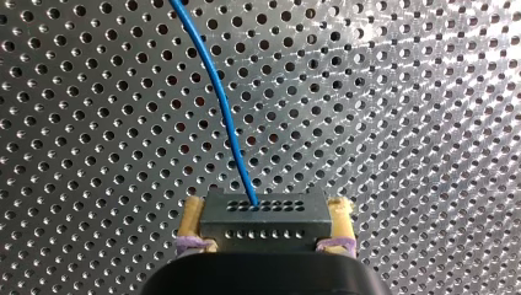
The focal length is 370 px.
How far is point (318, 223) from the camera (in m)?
0.10
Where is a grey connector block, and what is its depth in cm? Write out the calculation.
Pixel: (283, 225)
Edge pixels: (200, 220), (329, 220)
Apparent size = 329 − 200 = 129 px
Physical size ≈ 3.5 cm
Distance from the camera = focal length × physical size ÷ apparent size = 370 × 3.5 ÷ 129 = 10.0 cm
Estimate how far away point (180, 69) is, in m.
0.30
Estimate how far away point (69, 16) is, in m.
0.28
